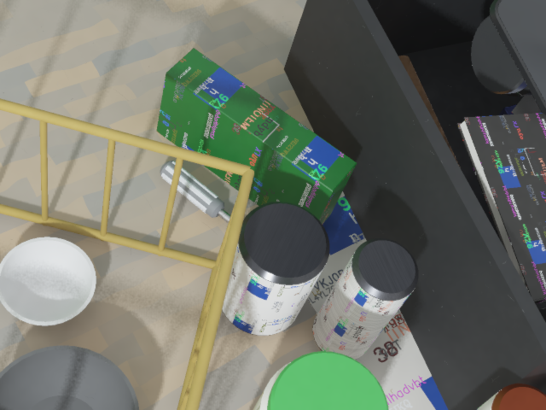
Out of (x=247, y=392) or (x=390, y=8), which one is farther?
(x=390, y=8)

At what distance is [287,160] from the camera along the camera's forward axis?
781 millimetres

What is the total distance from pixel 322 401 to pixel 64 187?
0.340 meters

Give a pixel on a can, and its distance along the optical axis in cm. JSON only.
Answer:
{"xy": [275, 267], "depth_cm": 70.3}

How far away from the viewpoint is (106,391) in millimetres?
723

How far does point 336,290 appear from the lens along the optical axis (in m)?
0.732

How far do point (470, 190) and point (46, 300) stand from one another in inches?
14.10

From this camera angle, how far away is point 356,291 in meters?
0.696

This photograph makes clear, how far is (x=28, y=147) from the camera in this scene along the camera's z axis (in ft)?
2.758

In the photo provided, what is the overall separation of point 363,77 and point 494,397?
295mm

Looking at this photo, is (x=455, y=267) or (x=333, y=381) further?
(x=455, y=267)

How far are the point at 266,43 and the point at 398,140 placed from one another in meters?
0.256

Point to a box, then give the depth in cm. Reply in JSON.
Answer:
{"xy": [250, 137], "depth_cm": 79.1}

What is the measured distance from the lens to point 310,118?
3.008 feet

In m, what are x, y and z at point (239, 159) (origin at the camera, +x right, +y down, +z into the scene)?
(-0.030, -0.041, 0.824)

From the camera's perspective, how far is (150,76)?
2.986 feet

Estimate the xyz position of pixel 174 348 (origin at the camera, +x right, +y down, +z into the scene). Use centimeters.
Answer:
(-8.3, 12.0, 77.1)

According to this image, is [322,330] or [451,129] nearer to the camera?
[322,330]

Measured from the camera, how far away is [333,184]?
2.548ft
